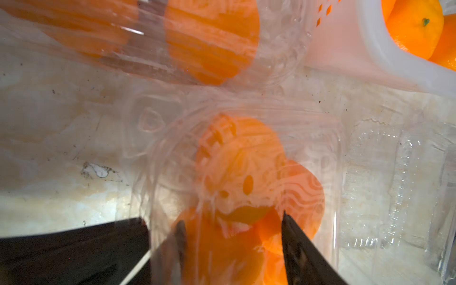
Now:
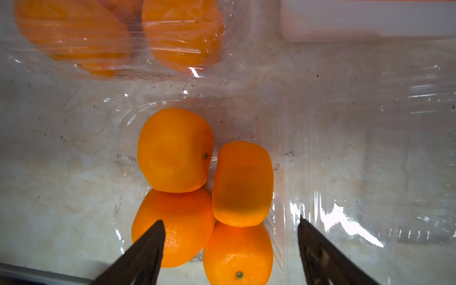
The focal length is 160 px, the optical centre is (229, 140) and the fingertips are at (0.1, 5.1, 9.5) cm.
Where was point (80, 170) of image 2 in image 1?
[16, 183]
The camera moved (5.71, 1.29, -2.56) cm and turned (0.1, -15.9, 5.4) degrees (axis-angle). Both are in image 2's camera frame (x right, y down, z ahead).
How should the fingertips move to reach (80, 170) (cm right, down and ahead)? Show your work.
Match in image 1: (16, 183)
Lens distortion: small
Without the rotation = (16, 183) rotated by (-0.1, 15.9, -5.4) degrees = (111, 186)
Disparity in x = 111 - 80 = 31 px
Pixels from centre = 111 - 229 = -118 px
Depth = (focal length * move right - pixels from centre * move ahead) / disparity = (160 * 5.71 - (-118) * (-2.56)) / 31 = (913.6 - 302.08) / 31 = 611.52 / 31 = 19.7 cm
Right of the camera: about -18.4 cm
Down from the camera: about 3.5 cm
Offset = (right, down, depth) - fingertips = (-18.4, 3.5, 19.7) - (0.1, 5.1, 9.5) = (-18.5, -1.6, 10.2) cm
Would the fingertips close on that exact spot? no
